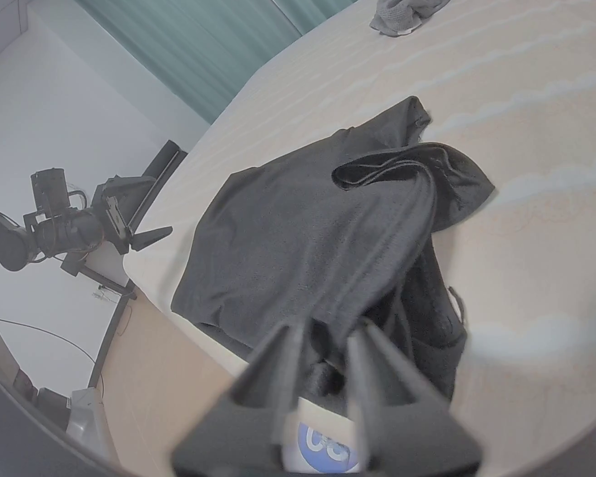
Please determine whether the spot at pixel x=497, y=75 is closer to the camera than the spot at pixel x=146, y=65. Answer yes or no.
yes
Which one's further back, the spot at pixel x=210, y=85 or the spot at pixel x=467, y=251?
the spot at pixel x=210, y=85
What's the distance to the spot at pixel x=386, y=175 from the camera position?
130 millimetres
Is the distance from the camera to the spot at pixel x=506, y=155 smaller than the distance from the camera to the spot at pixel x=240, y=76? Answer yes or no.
yes
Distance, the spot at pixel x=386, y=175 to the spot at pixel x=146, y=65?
2993 millimetres
